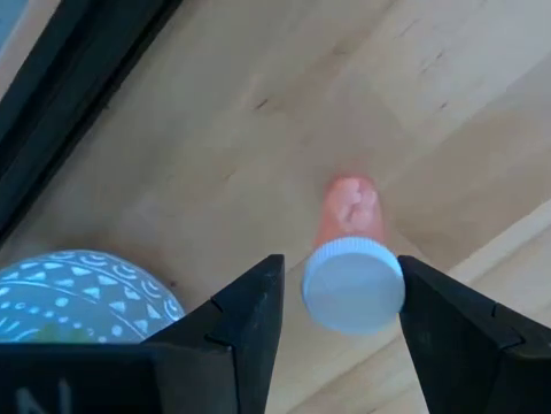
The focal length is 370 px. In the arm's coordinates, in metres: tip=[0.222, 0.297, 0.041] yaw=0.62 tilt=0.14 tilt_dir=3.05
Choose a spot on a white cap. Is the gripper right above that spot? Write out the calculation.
White cap: pixel (352, 285)
Where the gripper would land: (341, 275)
Error right in the image ~ 0.003 m
Error up in the image ~ 0.005 m, after correcting for the viewing angle (in raw pixels, the point is below the landing spot)
Image right, in the arm's axes = (cos(yaw), sin(yaw)) = (cos(0.62), sin(0.62)) = (0.814, 0.581)
Image up, in the arm's axes = (-sin(yaw), cos(yaw)) = (-0.581, 0.814)
Move = error right * image right + error up * image up = 0.003 * (0.814, 0.581) + 0.005 * (-0.581, 0.814) = (0.000, 0.006) m
Target = tip + move = (0.222, 0.297) + (0.000, 0.006) = (0.222, 0.303) m
Length of the move = sqrt(0.000**2 + 0.006**2) = 0.006 m
Lined up (within 0.02 m)? 0.006 < 0.02, so yes
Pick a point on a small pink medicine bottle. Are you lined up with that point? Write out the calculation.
Small pink medicine bottle: pixel (350, 215)
Where the gripper would land: (341, 275)
Error right in the image ~ 0.002 m
Error up in the image ~ 0.011 m
Image right, in the arm's axes = (cos(yaw), sin(yaw)) = (cos(0.62), sin(0.62)) = (0.814, 0.581)
Image up, in the arm's axes = (-sin(yaw), cos(yaw)) = (-0.581, 0.814)
Move = error right * image right + error up * image up = 0.002 * (0.814, 0.581) + 0.011 * (-0.581, 0.814) = (-0.005, 0.010) m
Target = tip + move = (0.222, 0.297) + (-0.005, 0.010) = (0.217, 0.307) m
Length of the move = sqrt((-0.005)**2 + 0.010**2) = 0.011 m
Lined up (within 0.02 m)? 0.011 < 0.02, so yes
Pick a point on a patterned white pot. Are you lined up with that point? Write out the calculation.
Patterned white pot: pixel (87, 292)
Where the gripper would land: (341, 275)
Error right in the image ~ -0.086 m
Error up in the image ~ -0.012 m
Image right, in the arm's axes = (cos(yaw), sin(yaw)) = (cos(0.62), sin(0.62)) = (0.814, 0.581)
Image up, in the arm's axes = (-sin(yaw), cos(yaw)) = (-0.581, 0.814)
Move = error right * image right + error up * image up = -0.086 * (0.814, 0.581) + (-0.012) * (-0.581, 0.814) = (-0.063, -0.060) m
Target = tip + move = (0.222, 0.297) + (-0.063, -0.060) = (0.159, 0.237) m
Length of the move = sqrt((-0.063)**2 + (-0.060)**2) = 0.087 m
Lined up (within 0.02 m)? 0.087 >= 0.02, so no
